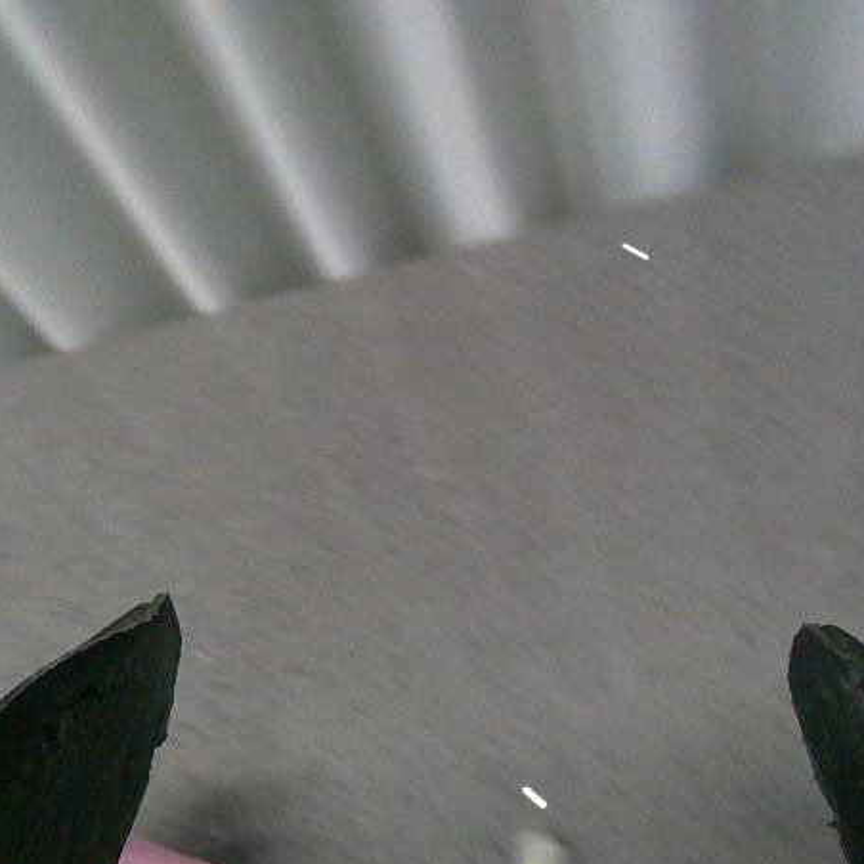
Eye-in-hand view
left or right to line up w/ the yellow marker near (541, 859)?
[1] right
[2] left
[1]
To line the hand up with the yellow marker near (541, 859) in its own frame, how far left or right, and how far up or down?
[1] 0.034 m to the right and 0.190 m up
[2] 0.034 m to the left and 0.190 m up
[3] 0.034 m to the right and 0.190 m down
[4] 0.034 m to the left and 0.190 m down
[3]
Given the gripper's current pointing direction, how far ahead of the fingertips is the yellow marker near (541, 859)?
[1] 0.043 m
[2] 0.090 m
[2]
